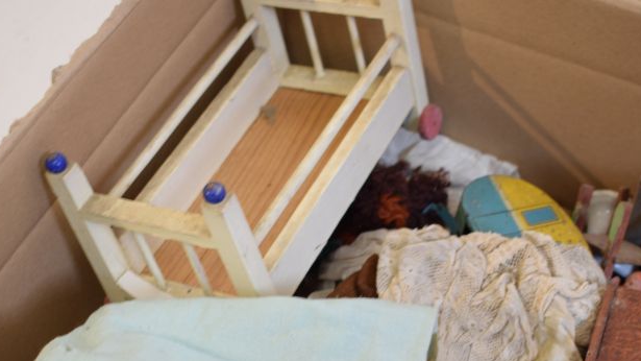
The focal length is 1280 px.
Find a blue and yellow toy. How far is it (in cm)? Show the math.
Position in the image: (514, 210)
Endpoints: (462, 197), (584, 236)
Size in pixels = sqrt((584 - 462)^2 + (236 - 197)^2) = 128 px
Physical size: about 9.8 cm
Depth = focal length * physical size / size in pixels = 1280 * 9.8 / 128 = 98.0 cm
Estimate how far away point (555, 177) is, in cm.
104.6
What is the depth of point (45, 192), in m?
0.869
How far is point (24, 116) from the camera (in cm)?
85.7
